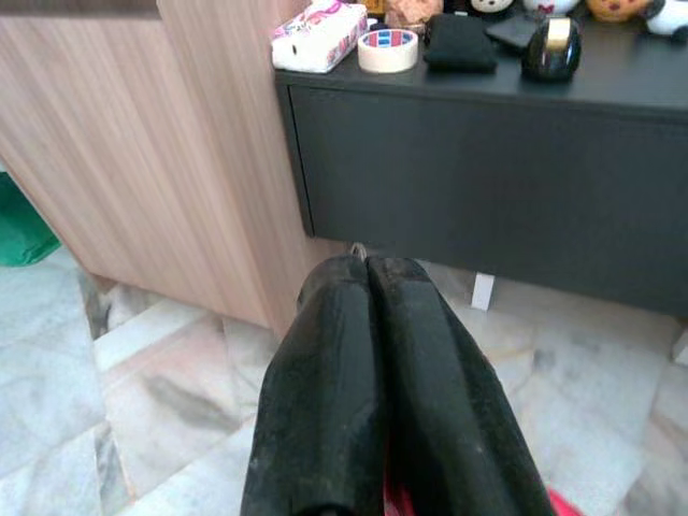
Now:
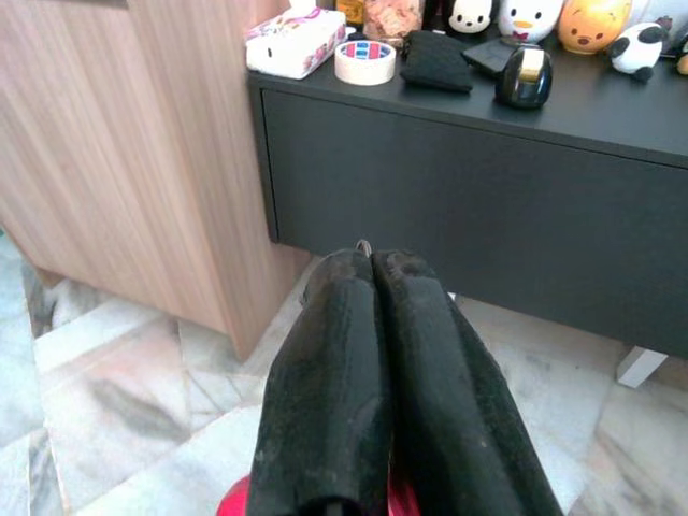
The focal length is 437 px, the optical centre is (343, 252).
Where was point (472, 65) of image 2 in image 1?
[496, 42]
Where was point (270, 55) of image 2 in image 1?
[295, 52]
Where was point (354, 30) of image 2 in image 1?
[375, 21]
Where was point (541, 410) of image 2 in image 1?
[591, 392]
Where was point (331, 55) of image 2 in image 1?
[354, 46]
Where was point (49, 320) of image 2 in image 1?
[105, 323]
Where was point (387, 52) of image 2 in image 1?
[409, 38]
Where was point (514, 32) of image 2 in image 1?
[539, 6]
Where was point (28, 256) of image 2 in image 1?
[83, 263]
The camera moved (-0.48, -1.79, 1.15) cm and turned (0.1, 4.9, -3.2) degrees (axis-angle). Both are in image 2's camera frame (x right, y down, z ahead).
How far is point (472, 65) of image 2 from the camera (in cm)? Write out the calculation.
Same point in image 1: (496, 42)
Lens distortion: small
Without the rotation = (496, 42) rotated by (-0.1, -4.9, 3.2) degrees = (466, 56)
Shift in y = 56 - 65 = -9 px, too small to triangulate
Depth ≈ 67.8 cm
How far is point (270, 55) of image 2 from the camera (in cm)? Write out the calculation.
Same point in image 1: (295, 52)
Lens distortion: small
Without the rotation = (295, 52) rotated by (-0.1, -4.9, 3.2) degrees = (268, 47)
Shift in y = 47 - 55 = -8 px, too small to triangulate
Depth ≈ 63.2 cm
